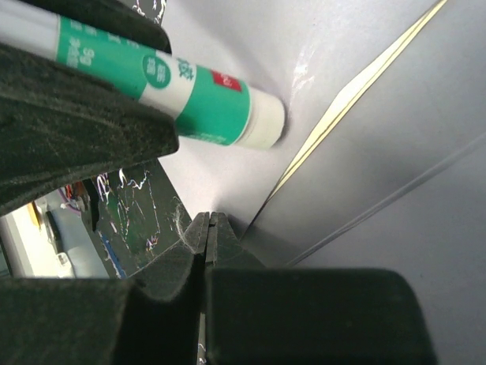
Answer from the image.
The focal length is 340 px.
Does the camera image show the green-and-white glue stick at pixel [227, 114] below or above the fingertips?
Above.
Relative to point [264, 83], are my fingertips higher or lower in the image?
Lower.
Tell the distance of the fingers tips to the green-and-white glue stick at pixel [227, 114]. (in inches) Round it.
Approximately 3 in.
